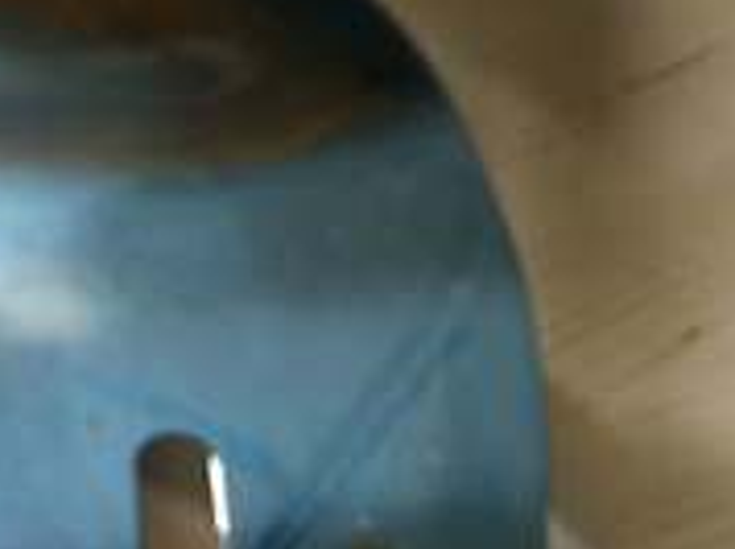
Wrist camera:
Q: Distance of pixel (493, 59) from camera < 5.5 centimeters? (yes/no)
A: No.
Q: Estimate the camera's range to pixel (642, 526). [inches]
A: 6.0 inches.
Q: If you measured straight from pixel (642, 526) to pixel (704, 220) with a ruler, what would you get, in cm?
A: 4.1 centimeters.
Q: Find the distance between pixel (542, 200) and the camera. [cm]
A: 13.2 centimeters.
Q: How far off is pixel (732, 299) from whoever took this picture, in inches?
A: 5.4 inches.
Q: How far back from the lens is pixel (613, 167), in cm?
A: 13.0 centimeters.
